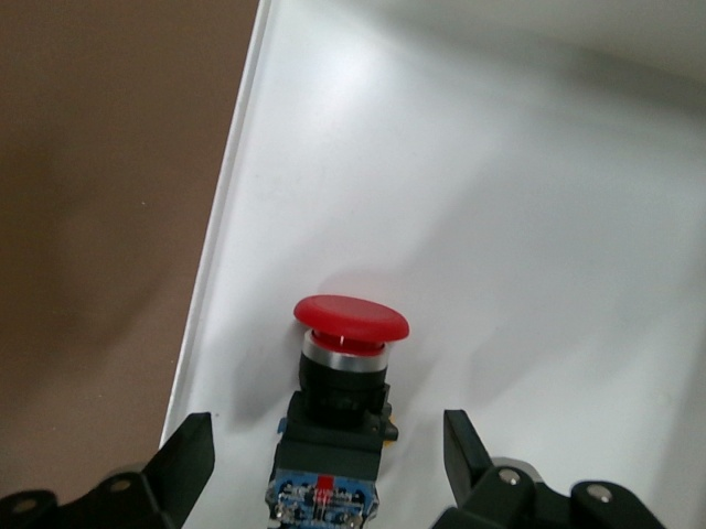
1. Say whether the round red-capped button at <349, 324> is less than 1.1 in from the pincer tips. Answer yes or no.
No
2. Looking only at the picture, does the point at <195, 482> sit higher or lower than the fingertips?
Lower
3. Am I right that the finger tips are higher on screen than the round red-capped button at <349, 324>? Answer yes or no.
No
